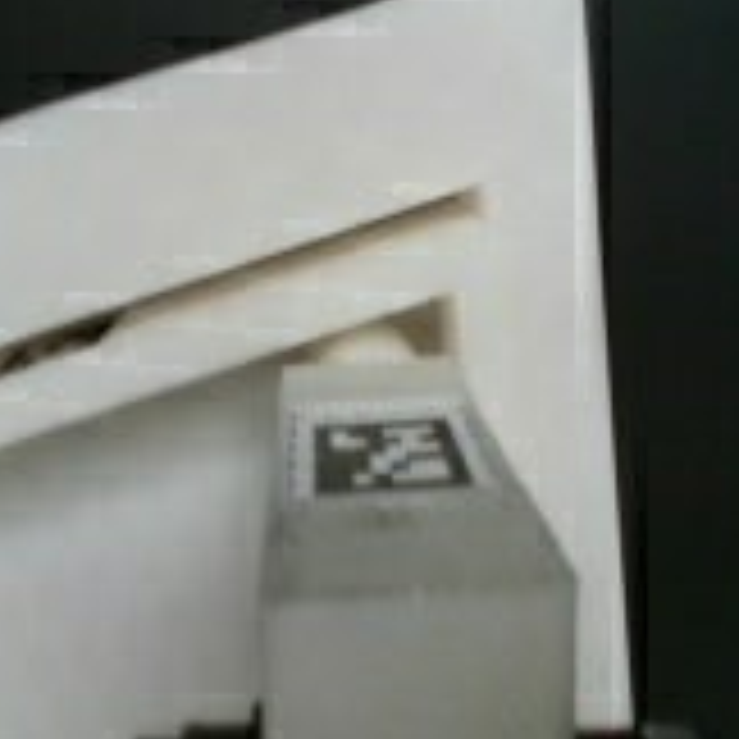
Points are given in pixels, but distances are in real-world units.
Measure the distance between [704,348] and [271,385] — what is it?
3.73 inches

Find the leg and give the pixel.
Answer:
(417, 577)

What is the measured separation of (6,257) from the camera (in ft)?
0.393

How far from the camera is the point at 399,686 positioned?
0.068m

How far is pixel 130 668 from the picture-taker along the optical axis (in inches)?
6.14

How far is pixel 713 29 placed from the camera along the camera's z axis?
152 mm

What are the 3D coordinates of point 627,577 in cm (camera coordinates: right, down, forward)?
(5.8, 2.7, 16.4)

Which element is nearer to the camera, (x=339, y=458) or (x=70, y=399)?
(x=339, y=458)

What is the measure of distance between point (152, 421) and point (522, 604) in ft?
0.335

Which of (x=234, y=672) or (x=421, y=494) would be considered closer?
(x=421, y=494)

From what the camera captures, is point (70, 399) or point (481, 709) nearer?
point (481, 709)

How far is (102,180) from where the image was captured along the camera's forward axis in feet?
0.390

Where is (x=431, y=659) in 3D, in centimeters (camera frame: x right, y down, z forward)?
(0.6, 1.5, 6.8)

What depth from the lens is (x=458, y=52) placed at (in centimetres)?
12.0

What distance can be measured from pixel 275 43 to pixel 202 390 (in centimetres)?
5.0

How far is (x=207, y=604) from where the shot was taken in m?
0.156

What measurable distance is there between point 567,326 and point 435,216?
2.6 centimetres

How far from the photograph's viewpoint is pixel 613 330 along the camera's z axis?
158 mm
